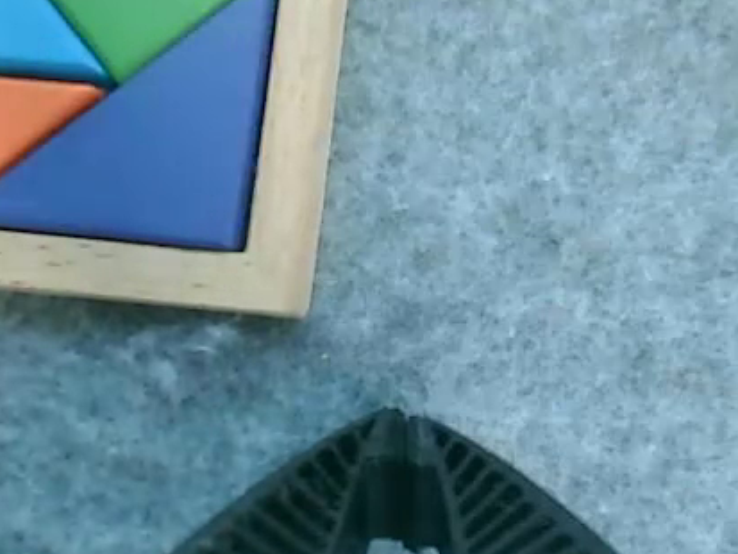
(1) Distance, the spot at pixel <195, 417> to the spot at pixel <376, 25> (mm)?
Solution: 76 mm
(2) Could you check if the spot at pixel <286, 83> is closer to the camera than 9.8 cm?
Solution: no
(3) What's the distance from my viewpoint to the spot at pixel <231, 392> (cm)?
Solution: 14.1 cm
